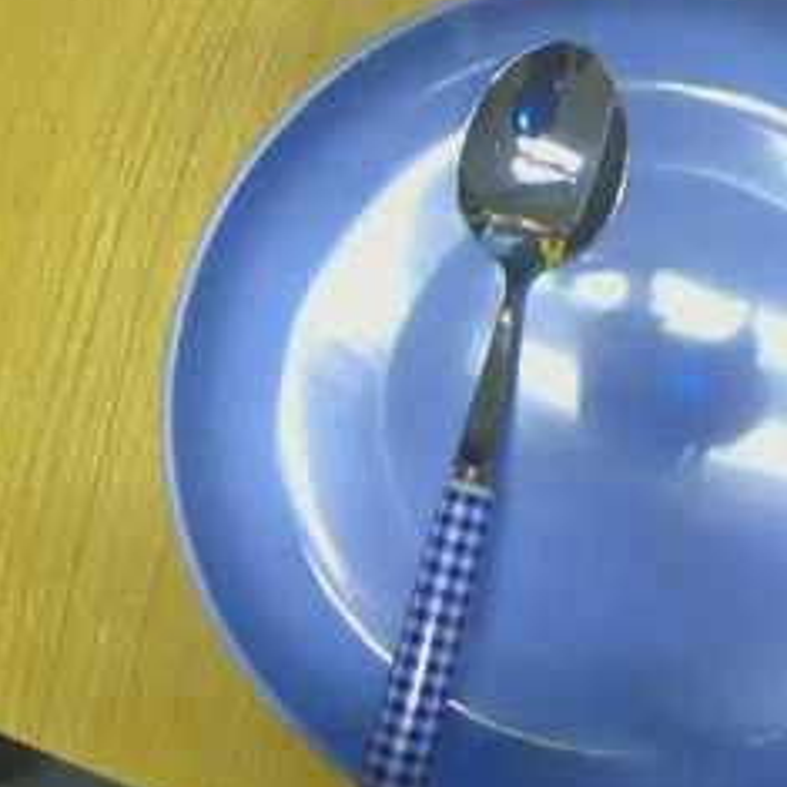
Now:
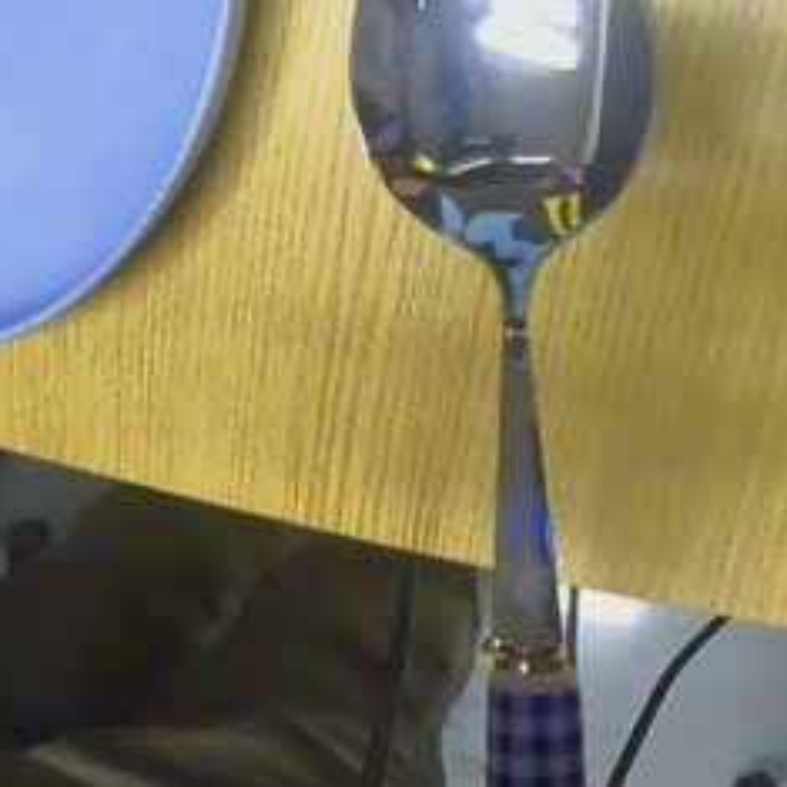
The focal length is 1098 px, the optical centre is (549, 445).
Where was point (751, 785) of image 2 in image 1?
out of view
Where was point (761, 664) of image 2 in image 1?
out of view
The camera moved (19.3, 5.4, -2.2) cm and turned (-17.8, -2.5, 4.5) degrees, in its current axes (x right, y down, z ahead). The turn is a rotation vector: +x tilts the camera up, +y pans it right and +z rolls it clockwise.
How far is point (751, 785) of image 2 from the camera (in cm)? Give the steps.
In image 1: out of view, so can't triangulate
Depth by eye ≈ 129.8 cm
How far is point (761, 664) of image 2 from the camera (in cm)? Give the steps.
In image 1: out of view, so can't triangulate
Depth by eye ≈ 125.2 cm
